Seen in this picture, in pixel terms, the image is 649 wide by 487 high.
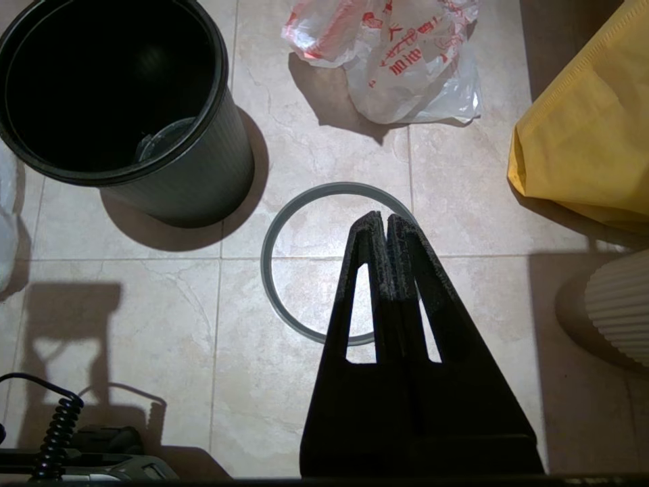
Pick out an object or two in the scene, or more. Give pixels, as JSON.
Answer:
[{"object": "hoop", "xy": [265, 260]}]

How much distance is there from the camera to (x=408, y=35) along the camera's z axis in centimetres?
51.7

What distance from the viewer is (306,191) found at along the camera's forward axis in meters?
0.71

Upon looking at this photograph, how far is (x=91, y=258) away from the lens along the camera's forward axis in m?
0.72

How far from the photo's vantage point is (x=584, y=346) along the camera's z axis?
0.62 metres

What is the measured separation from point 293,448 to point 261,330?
176 millimetres

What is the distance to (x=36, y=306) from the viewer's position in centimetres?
70.6

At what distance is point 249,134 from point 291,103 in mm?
88

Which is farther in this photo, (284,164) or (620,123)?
(284,164)

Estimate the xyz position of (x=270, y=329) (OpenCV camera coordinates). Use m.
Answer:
(-0.082, 0.132, 0.671)

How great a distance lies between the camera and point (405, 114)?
71.6 centimetres

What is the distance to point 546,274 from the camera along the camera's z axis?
0.66 metres

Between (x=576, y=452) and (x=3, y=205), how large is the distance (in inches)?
38.06

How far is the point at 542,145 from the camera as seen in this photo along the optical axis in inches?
23.55

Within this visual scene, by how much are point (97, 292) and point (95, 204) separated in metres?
0.15

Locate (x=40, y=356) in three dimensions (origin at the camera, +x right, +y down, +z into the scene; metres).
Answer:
(-0.436, 0.174, 0.688)

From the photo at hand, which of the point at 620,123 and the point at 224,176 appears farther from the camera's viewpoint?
the point at 224,176

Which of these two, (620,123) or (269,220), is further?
(269,220)
